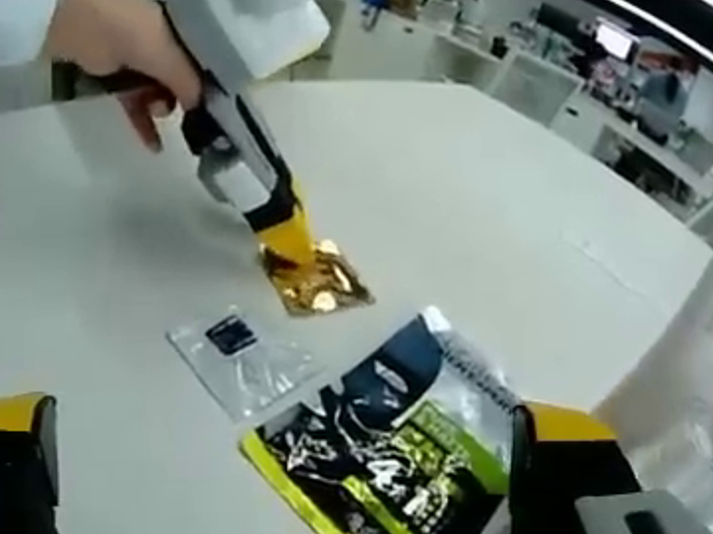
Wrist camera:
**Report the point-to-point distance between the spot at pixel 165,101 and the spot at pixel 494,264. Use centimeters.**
30.2

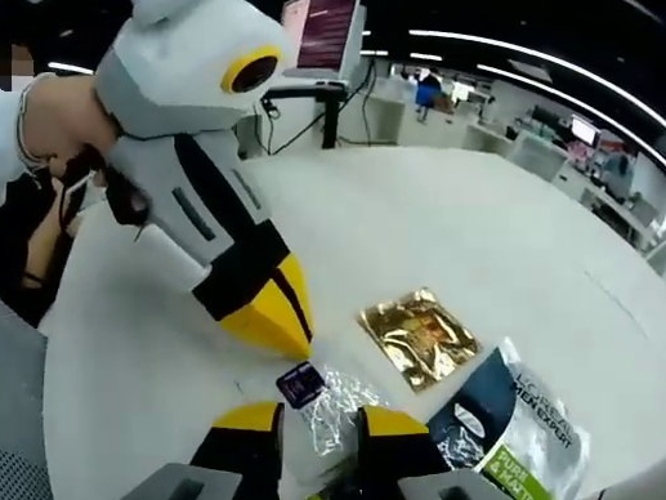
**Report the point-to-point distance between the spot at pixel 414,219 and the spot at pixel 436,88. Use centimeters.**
296.1

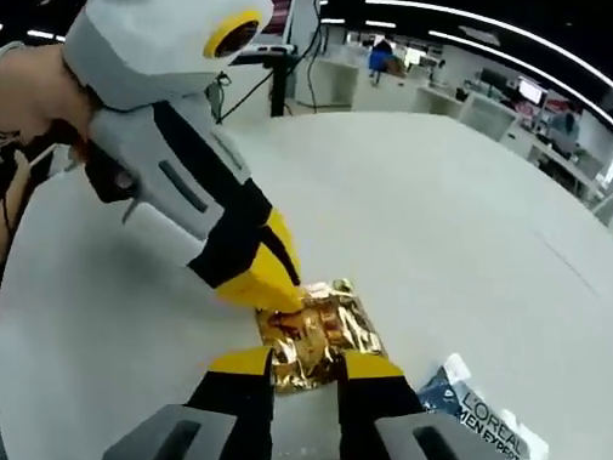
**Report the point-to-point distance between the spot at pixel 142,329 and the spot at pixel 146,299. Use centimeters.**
2.2

